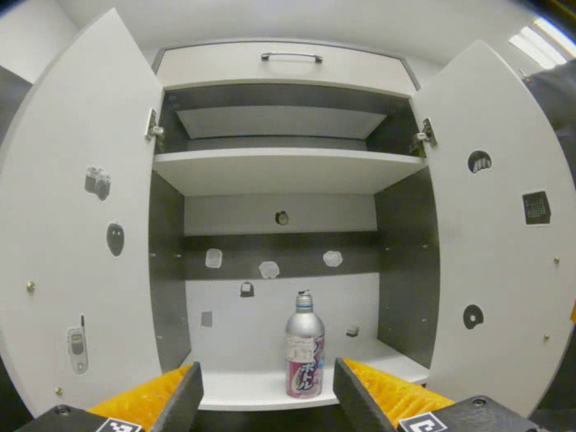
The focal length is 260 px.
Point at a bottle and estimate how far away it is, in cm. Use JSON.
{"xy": [304, 345], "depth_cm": 35.2}
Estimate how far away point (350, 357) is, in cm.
52.1
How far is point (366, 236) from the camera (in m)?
0.637
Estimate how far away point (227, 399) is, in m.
0.357
